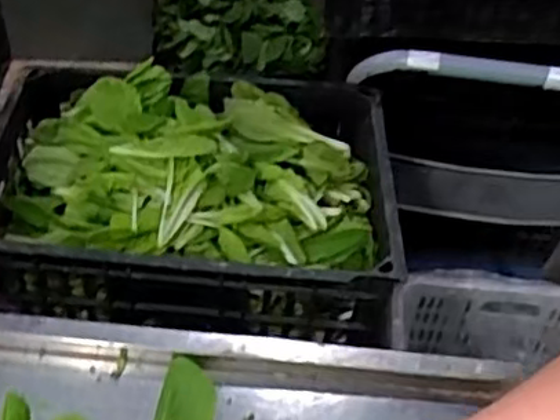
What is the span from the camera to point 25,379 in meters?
0.587

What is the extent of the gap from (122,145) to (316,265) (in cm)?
25.4

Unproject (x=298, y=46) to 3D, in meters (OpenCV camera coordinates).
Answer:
(0.033, -0.300, 1.466)

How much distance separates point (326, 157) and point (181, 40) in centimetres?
59.2

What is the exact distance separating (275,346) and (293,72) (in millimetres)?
933

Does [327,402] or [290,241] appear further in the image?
[290,241]

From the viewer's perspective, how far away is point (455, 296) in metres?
1.301

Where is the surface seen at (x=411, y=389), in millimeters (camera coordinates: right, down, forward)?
(99, 135, 604)

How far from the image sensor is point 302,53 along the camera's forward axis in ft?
4.818

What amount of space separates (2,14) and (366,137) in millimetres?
1287

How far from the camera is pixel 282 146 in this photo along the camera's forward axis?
938mm

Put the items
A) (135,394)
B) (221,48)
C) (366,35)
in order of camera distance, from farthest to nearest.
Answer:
1. (221,48)
2. (366,35)
3. (135,394)

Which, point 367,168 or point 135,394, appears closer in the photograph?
point 135,394

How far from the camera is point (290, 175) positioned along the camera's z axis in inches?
35.86

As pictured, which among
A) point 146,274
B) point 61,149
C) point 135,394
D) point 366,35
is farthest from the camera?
point 366,35

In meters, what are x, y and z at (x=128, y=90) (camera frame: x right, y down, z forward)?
(-0.178, -0.141, 0.927)

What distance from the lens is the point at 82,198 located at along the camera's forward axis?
88.0 centimetres

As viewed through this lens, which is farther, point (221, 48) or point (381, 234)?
point (221, 48)

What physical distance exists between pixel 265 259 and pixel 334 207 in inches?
4.12

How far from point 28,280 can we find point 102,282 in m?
0.085

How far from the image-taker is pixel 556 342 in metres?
1.328

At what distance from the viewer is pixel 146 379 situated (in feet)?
1.960

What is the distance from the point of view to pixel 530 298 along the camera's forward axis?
50.32 inches
